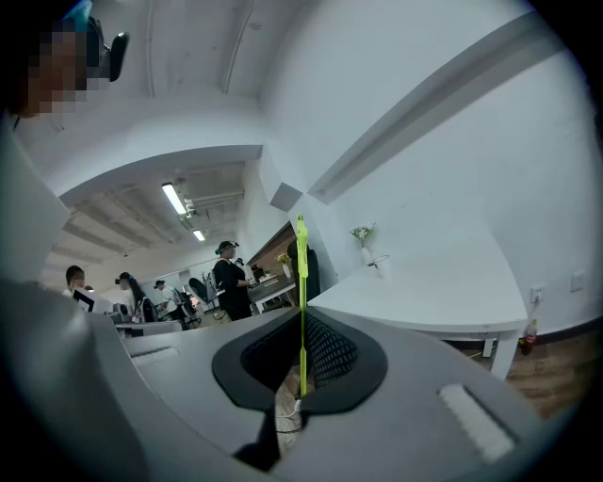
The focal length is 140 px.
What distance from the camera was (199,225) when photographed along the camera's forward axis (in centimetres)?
383.5

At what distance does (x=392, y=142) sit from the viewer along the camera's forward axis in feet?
2.089

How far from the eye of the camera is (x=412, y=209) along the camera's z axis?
67.0 centimetres

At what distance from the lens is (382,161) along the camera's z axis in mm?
730

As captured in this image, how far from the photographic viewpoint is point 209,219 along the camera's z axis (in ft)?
12.743

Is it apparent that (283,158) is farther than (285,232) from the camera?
No

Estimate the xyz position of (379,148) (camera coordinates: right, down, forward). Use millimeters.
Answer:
(461, -544, 713)

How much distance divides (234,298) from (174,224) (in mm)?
4355

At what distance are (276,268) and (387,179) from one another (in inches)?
102.15

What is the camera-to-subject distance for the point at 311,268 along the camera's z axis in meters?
0.975

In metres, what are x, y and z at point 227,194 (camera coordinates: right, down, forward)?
(-1.835, -1.066, 3.137)

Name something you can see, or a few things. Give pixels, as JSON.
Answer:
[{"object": "stick", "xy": [301, 283]}]

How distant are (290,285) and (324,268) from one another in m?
0.534

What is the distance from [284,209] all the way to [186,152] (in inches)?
42.62

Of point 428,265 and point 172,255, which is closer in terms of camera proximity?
point 428,265

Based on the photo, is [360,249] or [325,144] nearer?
[325,144]

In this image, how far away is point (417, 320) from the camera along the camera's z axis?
0.850 ft

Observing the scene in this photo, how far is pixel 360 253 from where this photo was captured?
106.5cm
